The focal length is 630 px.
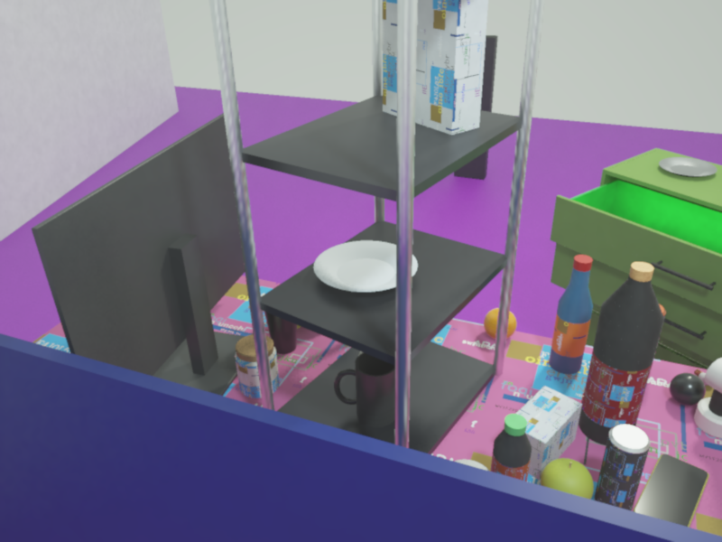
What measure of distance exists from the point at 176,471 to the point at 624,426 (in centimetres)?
60.5

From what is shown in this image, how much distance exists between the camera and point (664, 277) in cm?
167.3

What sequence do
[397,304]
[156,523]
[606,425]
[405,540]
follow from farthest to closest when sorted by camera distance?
[606,425] > [156,523] > [397,304] > [405,540]

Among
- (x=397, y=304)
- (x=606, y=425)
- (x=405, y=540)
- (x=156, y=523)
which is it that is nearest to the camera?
(x=405, y=540)

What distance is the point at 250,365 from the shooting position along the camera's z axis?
110.1 cm

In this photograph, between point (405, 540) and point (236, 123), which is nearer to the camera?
point (405, 540)

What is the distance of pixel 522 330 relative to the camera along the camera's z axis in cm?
268.8

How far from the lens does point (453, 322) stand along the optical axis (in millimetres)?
1340

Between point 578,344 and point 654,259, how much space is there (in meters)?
0.68

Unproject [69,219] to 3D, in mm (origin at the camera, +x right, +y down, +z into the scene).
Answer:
(-384, -68, 828)

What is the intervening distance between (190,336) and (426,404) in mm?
442

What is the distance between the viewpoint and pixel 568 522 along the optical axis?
569 mm

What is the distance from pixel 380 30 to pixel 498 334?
1.849 ft

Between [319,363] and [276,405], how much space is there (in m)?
0.14

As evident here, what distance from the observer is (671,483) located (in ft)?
3.10

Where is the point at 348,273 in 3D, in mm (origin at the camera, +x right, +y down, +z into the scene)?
(-20, 4, 1021)

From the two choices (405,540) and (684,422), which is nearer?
(405,540)

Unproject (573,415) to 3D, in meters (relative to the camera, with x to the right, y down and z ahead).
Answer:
(0.334, 0.227, 0.988)

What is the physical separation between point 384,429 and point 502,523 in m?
0.46

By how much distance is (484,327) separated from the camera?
1.28 m

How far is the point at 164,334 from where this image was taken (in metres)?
1.08

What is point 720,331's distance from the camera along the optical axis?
1.63m
